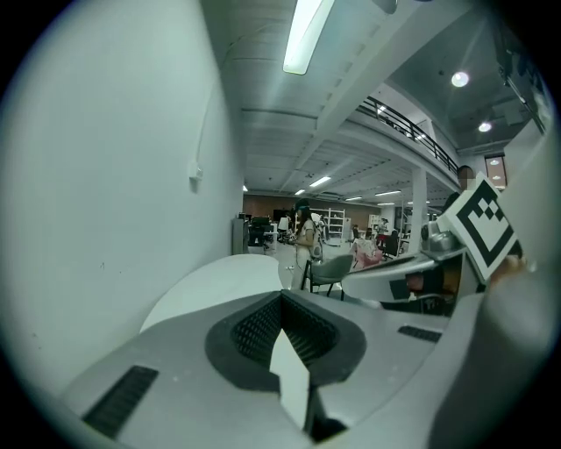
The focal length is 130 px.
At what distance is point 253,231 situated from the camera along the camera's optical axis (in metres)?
4.03

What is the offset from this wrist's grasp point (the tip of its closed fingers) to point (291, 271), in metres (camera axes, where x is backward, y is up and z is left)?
(-3.069, -1.054, -0.315)

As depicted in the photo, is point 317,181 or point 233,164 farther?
point 317,181

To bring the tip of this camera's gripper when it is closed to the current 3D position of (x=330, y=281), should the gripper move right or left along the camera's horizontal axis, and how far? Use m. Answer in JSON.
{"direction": "right", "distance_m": 0.552}

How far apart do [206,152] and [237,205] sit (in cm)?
126.6

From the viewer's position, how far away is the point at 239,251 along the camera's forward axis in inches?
69.43

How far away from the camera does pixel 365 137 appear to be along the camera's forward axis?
5.382ft

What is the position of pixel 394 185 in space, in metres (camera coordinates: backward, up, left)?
(-3.923, 1.543, -4.357)

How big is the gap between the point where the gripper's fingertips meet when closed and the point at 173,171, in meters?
0.68

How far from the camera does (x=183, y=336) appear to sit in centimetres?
4.4

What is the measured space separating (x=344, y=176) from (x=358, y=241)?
7.244ft

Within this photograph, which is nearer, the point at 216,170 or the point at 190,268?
the point at 190,268

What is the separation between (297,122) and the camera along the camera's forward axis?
64.20 inches

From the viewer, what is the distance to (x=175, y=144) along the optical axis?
456mm

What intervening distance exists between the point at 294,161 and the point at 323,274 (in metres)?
2.99

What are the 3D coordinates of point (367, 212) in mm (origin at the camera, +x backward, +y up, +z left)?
(-4698, 556, -3549)

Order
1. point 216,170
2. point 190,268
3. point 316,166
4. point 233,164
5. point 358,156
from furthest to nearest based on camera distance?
point 316,166
point 358,156
point 233,164
point 216,170
point 190,268

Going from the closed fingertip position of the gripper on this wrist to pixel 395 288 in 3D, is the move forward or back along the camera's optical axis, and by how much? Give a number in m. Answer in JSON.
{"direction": "back", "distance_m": 0.020}

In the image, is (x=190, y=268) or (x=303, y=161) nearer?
(x=190, y=268)

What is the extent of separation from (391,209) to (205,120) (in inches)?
248.27

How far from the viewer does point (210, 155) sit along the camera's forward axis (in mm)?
858

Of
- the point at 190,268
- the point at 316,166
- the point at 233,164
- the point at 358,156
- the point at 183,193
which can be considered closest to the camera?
the point at 183,193

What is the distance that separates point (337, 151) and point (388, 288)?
3.24 meters

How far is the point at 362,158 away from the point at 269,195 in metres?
3.45

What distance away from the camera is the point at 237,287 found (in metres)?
0.61

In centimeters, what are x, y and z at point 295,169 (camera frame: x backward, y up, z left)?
(-346.5, 156.4, -47.9)

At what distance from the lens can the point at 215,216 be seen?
1.10 meters
